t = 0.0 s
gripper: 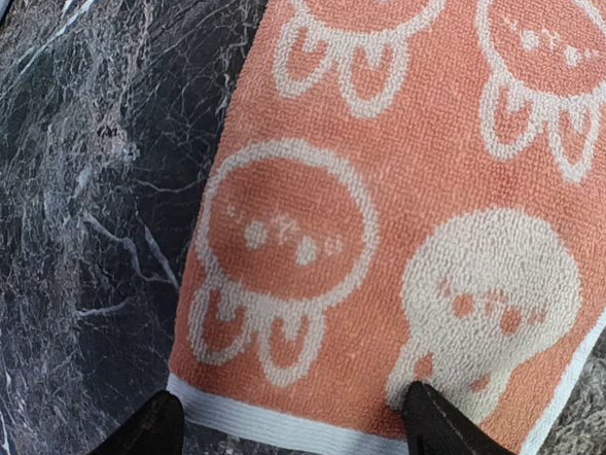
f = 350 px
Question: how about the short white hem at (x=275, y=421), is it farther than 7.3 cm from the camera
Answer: yes

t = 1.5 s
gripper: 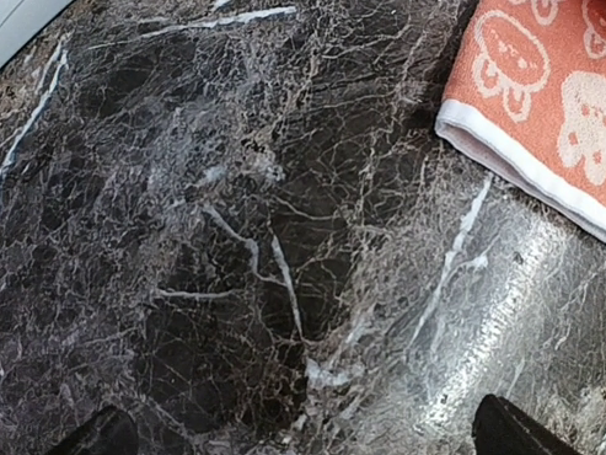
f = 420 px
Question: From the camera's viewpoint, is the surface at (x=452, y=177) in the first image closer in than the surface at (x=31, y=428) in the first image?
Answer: yes

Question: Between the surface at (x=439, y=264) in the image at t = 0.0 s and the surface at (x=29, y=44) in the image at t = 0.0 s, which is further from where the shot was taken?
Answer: Probably the surface at (x=29, y=44) in the image at t = 0.0 s.

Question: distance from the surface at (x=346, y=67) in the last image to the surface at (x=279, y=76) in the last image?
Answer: They're about 3 cm apart.

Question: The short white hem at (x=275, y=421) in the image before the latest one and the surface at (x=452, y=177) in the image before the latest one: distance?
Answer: Just about 9 cm.

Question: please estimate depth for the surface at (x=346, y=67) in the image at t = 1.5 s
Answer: 20 cm from the camera.

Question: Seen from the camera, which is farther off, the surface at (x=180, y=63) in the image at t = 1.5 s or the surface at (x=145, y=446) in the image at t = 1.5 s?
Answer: The surface at (x=180, y=63) in the image at t = 1.5 s is more distant.

